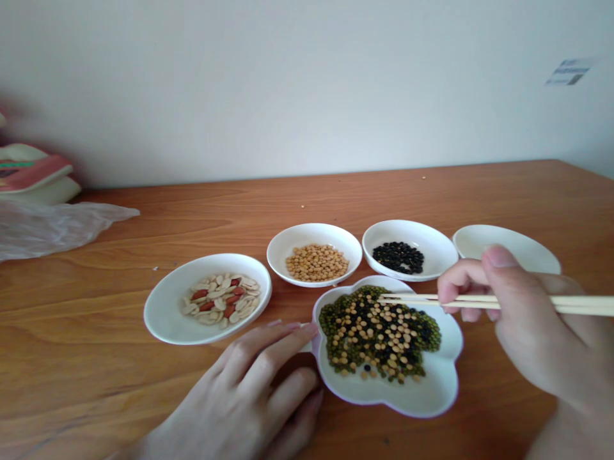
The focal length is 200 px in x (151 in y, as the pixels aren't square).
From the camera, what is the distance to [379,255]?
11.32 inches

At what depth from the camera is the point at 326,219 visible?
0.371 m

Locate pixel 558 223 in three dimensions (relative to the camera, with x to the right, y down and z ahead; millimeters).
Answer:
(447, -14, 317)

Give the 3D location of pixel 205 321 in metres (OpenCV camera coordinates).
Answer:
(-0.111, 0.134, 0.228)

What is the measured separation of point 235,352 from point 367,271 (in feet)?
0.607

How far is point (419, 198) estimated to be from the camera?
397mm

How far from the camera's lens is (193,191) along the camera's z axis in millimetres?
460

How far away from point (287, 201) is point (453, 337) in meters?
0.372

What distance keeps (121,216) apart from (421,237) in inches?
19.56

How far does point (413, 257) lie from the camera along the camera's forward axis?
11.02 inches

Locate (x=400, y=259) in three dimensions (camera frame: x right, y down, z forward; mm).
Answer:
(137, 57, 278)

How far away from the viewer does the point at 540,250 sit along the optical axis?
0.227 meters

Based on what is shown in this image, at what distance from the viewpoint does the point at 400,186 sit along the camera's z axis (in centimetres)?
42.9

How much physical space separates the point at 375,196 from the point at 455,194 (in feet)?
0.552

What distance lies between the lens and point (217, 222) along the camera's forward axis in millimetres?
378

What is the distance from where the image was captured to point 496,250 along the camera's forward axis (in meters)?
0.115
